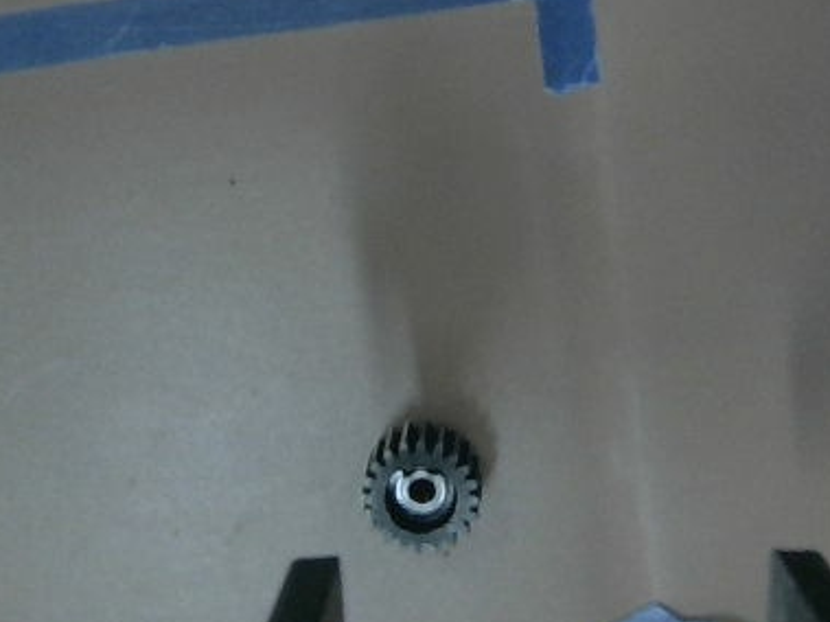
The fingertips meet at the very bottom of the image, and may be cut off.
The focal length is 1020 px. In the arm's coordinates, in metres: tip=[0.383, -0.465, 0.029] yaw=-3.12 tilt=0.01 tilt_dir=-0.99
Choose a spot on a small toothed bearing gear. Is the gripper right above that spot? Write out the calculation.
Small toothed bearing gear: at (421, 487)
Spot straight below the gripper: (541, 518)
Error right in the image: about -0.023 m
Error up in the image: about 0.009 m
Image right, in the arm's axes = (cos(yaw), sin(yaw)) = (cos(-3.12), sin(-3.12)) = (-1.000, -0.022)
Image up, in the arm's axes = (-sin(yaw), cos(yaw)) = (0.022, -1.000)
Move = error right * image right + error up * image up = -0.023 * (-1.000, -0.022) + 0.009 * (0.022, -1.000) = (0.023, -0.008) m
New position = tip + move = (0.383, -0.465) + (0.023, -0.008) = (0.406, -0.473) m
Distance to move = sqrt(0.023^2 + (-0.008)^2) = 0.024 m
Lined up (within 0.02 m)? 0.024 >= 0.02, so no
